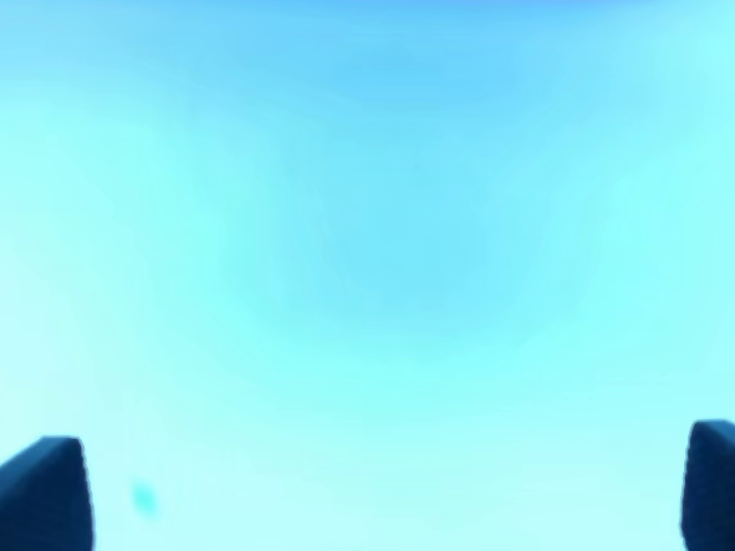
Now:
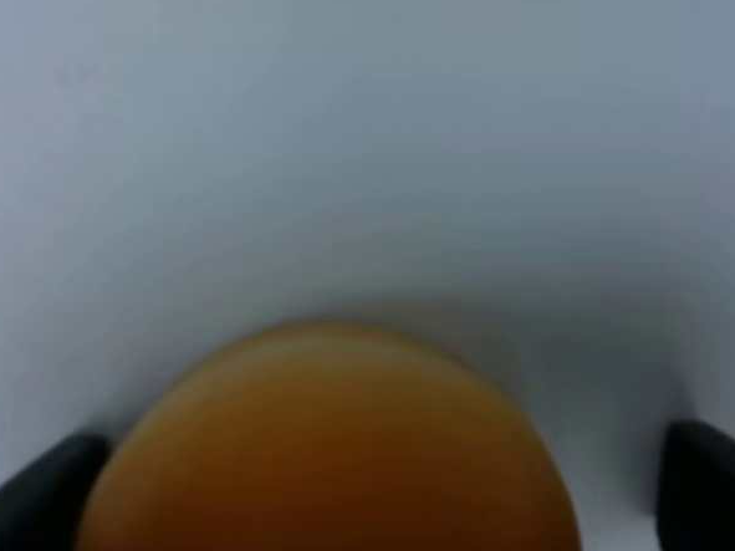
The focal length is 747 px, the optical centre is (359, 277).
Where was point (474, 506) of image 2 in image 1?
out of view
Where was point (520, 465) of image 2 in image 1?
out of view
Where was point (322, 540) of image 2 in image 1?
out of view
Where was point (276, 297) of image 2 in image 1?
out of view
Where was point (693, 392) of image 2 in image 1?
out of view
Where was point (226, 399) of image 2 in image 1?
out of view
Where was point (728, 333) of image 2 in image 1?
out of view
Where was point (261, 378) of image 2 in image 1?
out of view
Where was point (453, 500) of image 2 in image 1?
out of view
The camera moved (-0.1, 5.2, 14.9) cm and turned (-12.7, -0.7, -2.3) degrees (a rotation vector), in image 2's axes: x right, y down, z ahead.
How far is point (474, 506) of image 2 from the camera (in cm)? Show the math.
In image 1: out of view, so can't triangulate
Estimated depth ≈ 8.9 cm
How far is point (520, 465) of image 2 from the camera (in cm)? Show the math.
In image 1: out of view, so can't triangulate
Estimated depth ≈ 9.6 cm
